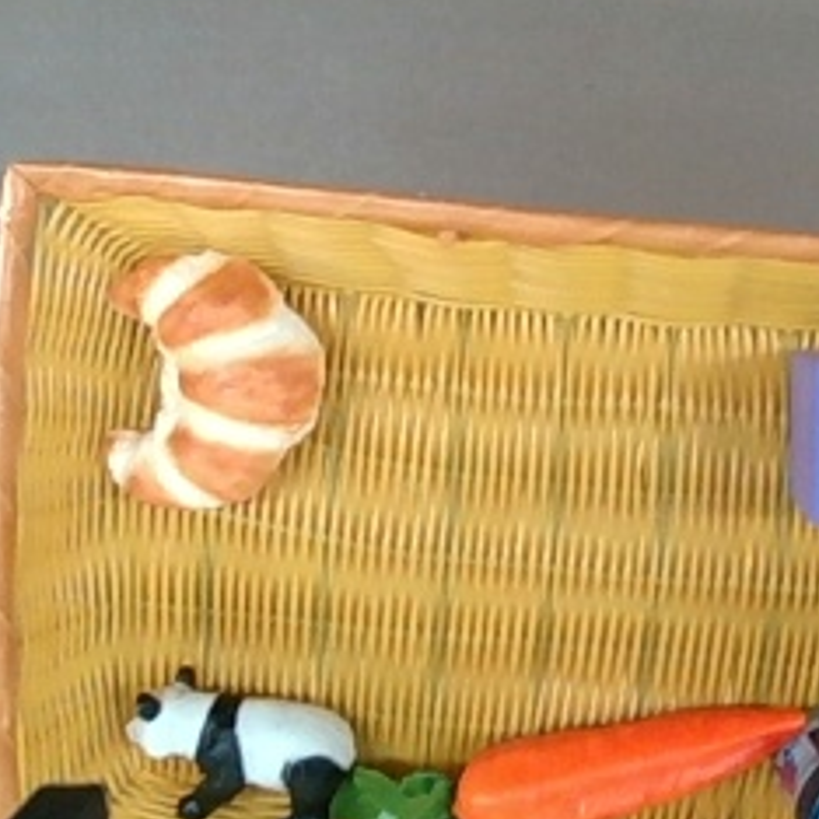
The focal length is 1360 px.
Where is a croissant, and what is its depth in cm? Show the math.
Pixel: (239, 358)
Edges: (213, 509), (218, 254)
Apparent size = √((218 - 213)² + (509 - 254)²) = 255 px
Actual size ≈ 9.7 cm
Distance = focal length · actual size / apparent size = 1360 · 9.7 / 255 = 51.7 cm
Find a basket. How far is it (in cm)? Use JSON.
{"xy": [526, 533], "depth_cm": 55.6}
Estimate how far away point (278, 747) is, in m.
0.528
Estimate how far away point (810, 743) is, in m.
0.531
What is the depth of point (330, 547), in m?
0.555
